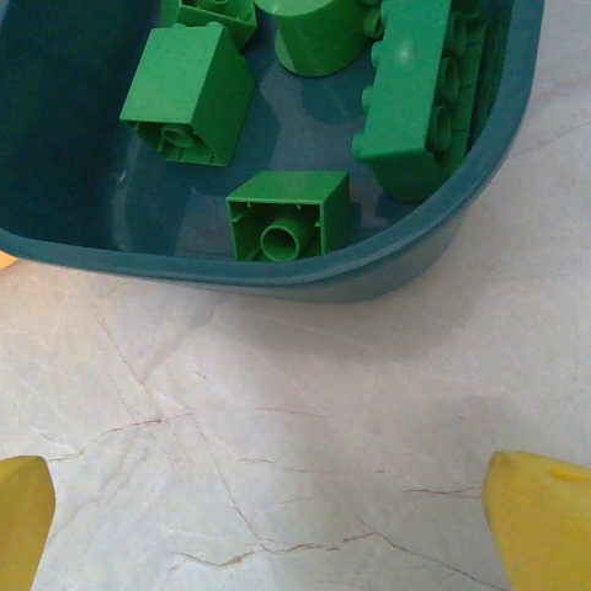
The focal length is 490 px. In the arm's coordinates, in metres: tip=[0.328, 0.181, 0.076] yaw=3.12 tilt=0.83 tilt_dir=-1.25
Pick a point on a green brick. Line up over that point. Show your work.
Green brick: pixel (287, 214)
Where the gripper would land: (337, 468)
Offset right in the image ≈ -0.006 m
Offset up in the image ≈ 0.076 m
Image right, in the arm's axes = (cos(yaw), sin(yaw)) = (cos(3.12), sin(3.12)) = (-1.000, 0.022)
Image up, in the arm's axes = (-sin(yaw), cos(yaw)) = (-0.022, -1.000)
Move = offset right · image right + offset up · image up = -0.006 · (-1.000, 0.022) + 0.076 · (-0.022, -1.000) = (0.004, -0.076) m
Goal = tip + move = (0.328, 0.181) + (0.004, -0.076) = (0.332, 0.105) m
Length of the move = √(0.004² + (-0.076)²) = 0.076 m
Lined up before moving (within 0.02 m)? 0.076 ≥ 0.02, so no
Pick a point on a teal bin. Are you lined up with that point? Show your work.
Teal bin: pixel (60, 185)
Where the gripper would land: (337, 468)
Offset right in the image ≈ -0.096 m
Offset up in the image ≈ 0.104 m
Image right, in the arm's axes = (cos(yaw), sin(yaw)) = (cos(3.12), sin(3.12)) = (-1.000, 0.022)
Image up, in the arm's axes = (-sin(yaw), cos(yaw)) = (-0.022, -1.000)
Move = offset right · image right + offset up · image up = -0.096 · (-1.000, 0.022) + 0.104 · (-0.022, -1.000) = (0.094, -0.106) m
Goal = tip + move = (0.328, 0.181) + (0.094, -0.106) = (0.422, 0.075) m
Length of the move = √(0.094² + (-0.106)²) = 0.142 m
Lined up (within 0.02 m)? 0.142 ≥ 0.02, so no
